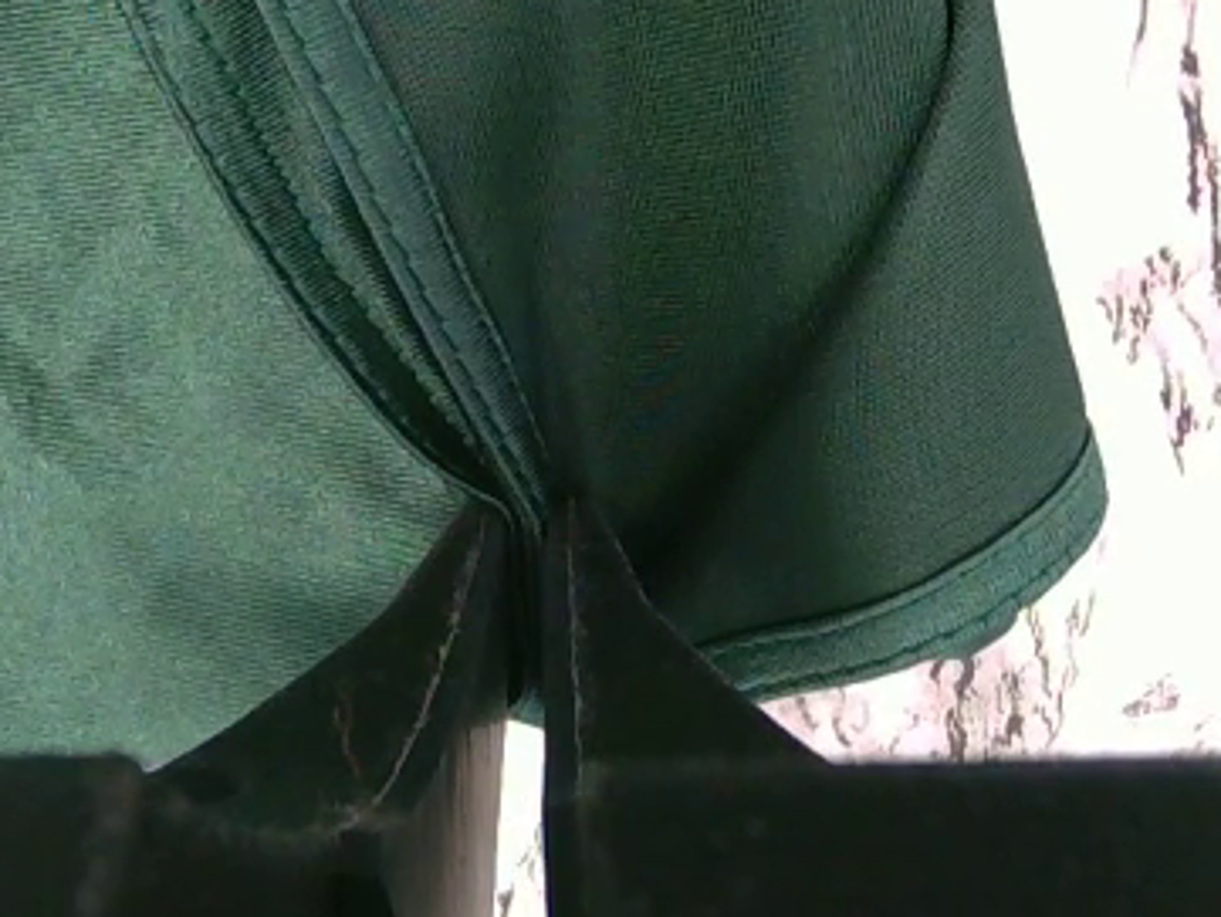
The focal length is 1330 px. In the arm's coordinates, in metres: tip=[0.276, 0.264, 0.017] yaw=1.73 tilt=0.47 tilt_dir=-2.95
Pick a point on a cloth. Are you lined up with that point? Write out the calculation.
Cloth: at (194, 62)
Where the gripper would land: (530, 530)
Error right in the picture ≈ -0.030 m
Error up in the picture ≈ 0.053 m
Picture right, in the arm's axes = (cos(yaw), sin(yaw)) = (cos(1.73), sin(1.73)) = (-0.159, 0.987)
Picture up, in the arm's axes = (-sin(yaw), cos(yaw)) = (-0.987, -0.159)
Move = error right × picture right + error up × picture up = -0.030 × (-0.159, 0.987) + 0.053 × (-0.987, -0.159) = (-0.048, -0.038) m
New position = tip + move = (0.276, 0.264) + (-0.048, -0.038) = (0.228, 0.226) m
Distance to move = √((-0.048)² + (-0.038)²) = 0.061 m
Lined up (within 0.02 m)? 0.061 ≥ 0.02, so no
